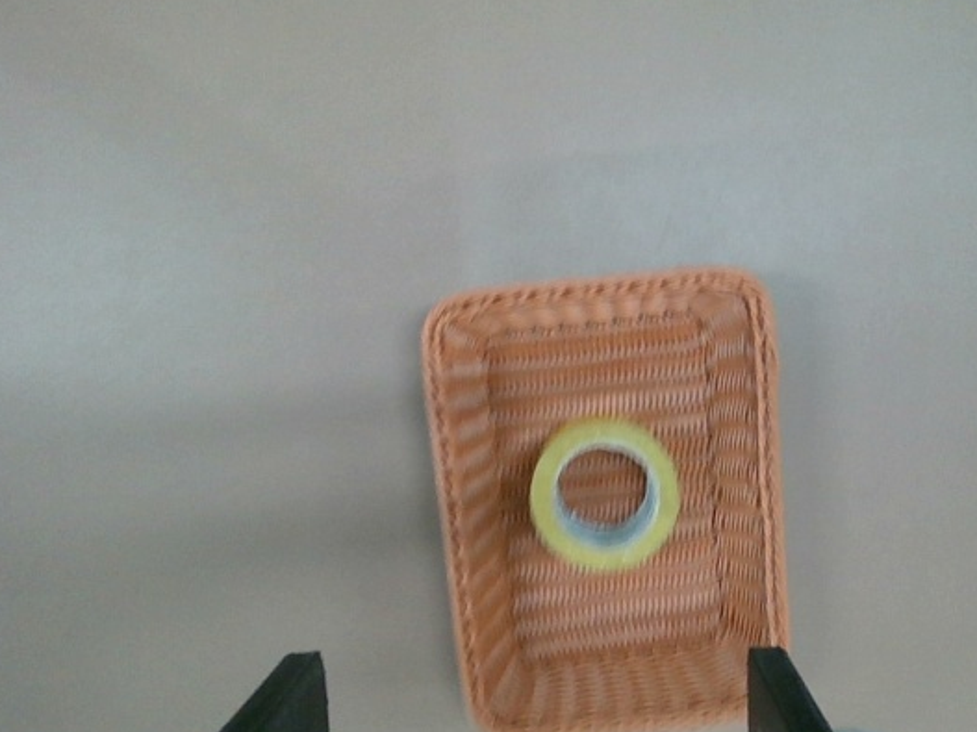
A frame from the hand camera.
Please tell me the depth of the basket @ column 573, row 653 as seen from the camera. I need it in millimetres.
587 millimetres
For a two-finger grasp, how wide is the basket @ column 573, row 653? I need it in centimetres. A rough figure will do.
24 centimetres
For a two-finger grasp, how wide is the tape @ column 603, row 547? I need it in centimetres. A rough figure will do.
11 centimetres
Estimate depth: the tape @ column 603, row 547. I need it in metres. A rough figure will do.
0.55 metres
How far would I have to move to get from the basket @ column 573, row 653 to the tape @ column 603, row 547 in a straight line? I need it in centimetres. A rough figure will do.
11 centimetres
